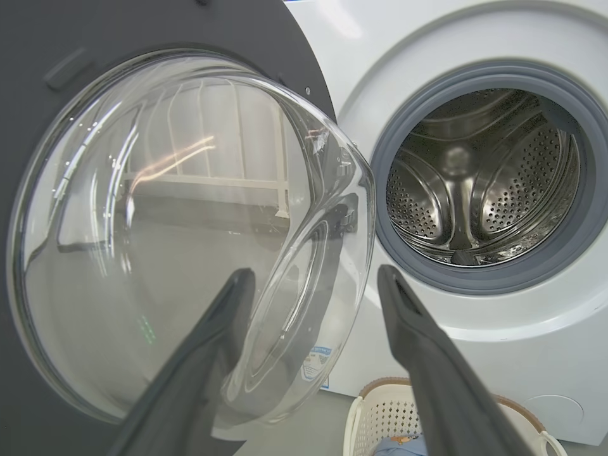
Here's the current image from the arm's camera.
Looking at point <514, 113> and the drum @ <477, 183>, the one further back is the drum @ <477, 183>.
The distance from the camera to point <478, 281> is 46 cm.
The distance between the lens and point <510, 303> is 46 cm.
